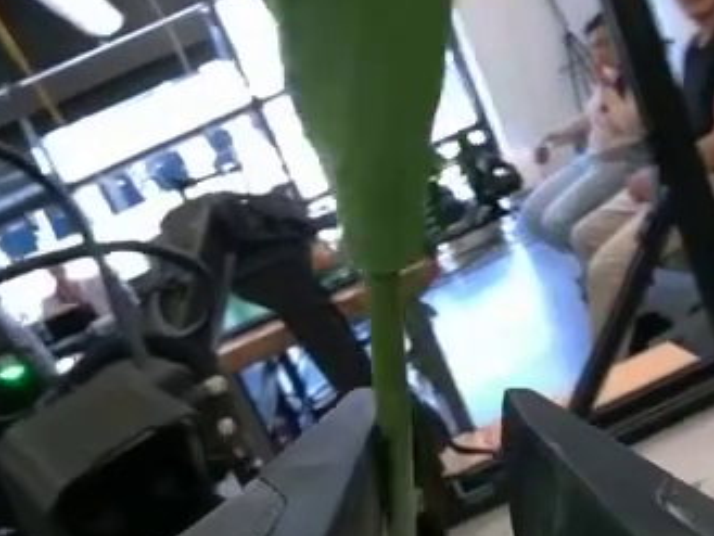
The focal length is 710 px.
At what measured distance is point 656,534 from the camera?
0.061m

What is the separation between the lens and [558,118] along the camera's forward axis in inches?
175.03

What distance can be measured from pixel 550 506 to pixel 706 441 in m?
0.692

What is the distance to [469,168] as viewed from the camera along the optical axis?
2106mm

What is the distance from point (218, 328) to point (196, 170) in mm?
3860

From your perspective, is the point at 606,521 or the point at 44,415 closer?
the point at 606,521

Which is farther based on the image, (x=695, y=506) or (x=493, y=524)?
(x=493, y=524)

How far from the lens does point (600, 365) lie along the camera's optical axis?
0.712m

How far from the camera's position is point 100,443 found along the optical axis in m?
0.201

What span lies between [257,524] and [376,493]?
0.027 metres

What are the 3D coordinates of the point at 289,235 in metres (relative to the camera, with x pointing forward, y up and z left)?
(0.535, 0.024, 0.050)

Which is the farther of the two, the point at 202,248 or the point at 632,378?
the point at 632,378

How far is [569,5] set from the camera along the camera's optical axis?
4306 millimetres

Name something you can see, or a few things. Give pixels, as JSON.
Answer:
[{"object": "green stem", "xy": [400, 474]}, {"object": "broad leaf", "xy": [370, 100]}]

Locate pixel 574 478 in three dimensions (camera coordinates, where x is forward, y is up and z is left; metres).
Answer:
(0.074, -0.023, -0.024)

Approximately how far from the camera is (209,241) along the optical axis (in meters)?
0.469

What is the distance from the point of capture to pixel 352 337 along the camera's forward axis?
1.994ft

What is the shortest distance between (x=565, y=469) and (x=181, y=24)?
14.335 ft
